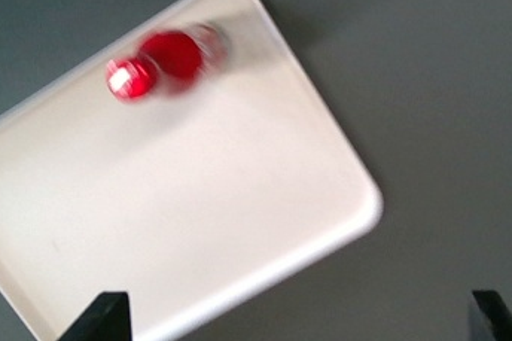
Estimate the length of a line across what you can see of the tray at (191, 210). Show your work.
Real size: about 26.7 cm
Edge pixels: (76, 69), (227, 308)
Size in pixels = sqrt((227 - 76)^2 + (308 - 69)^2) = 283 px
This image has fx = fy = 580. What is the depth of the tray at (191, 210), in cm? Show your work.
Depth = focal length * real size / size in pixels = 580 * 26.7 / 283 = 54.7 cm
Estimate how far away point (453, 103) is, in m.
0.521
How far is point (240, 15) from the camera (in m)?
0.511
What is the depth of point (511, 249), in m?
0.544
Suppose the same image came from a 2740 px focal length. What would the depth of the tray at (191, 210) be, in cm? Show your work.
Depth = focal length * real size / size in pixels = 2740 * 26.7 / 283 = 258.5 cm
